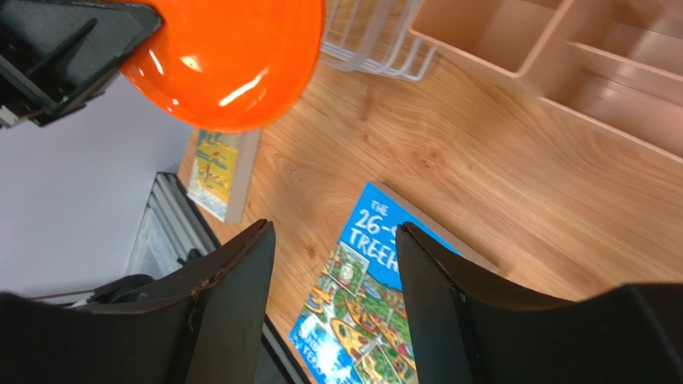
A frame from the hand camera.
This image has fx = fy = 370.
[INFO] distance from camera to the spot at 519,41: 10.6 inches
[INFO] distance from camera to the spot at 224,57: 8.3 inches
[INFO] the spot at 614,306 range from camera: 1.5 inches
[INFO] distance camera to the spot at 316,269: 15.9 inches
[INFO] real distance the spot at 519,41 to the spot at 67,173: 27.6 inches
